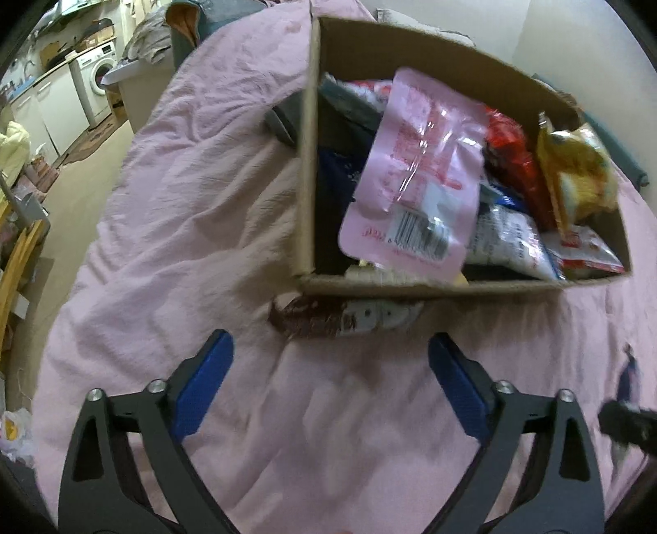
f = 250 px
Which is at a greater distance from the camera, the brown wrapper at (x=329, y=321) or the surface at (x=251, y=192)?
The surface at (x=251, y=192)

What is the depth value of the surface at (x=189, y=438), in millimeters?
99 mm

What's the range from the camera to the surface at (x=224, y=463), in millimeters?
95 mm

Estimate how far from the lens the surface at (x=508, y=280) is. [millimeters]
133 mm

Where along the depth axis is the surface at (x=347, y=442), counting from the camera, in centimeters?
11.1 cm

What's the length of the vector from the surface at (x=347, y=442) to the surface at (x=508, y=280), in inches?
5.4 in

